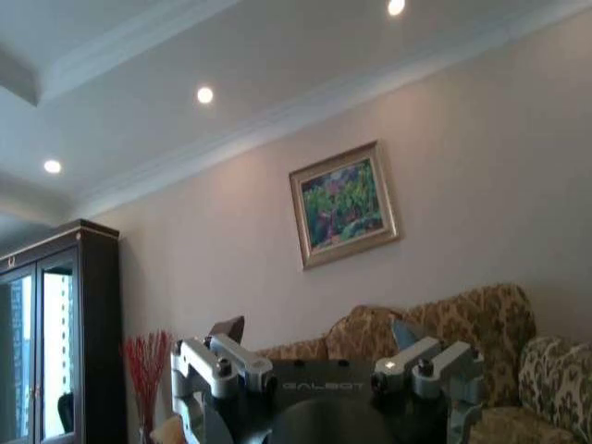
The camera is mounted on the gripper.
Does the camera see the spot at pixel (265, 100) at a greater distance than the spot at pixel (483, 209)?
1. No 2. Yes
2. Yes
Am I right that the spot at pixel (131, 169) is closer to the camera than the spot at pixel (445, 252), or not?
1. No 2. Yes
1. No
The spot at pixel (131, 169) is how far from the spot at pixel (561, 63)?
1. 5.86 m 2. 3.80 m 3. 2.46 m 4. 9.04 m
2. 3.80 m
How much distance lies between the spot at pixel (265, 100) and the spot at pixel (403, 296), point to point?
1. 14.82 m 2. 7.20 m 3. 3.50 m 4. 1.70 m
4. 1.70 m
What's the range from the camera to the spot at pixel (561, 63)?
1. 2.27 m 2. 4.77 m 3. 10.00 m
1. 2.27 m
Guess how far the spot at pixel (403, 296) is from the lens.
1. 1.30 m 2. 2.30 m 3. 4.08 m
2. 2.30 m
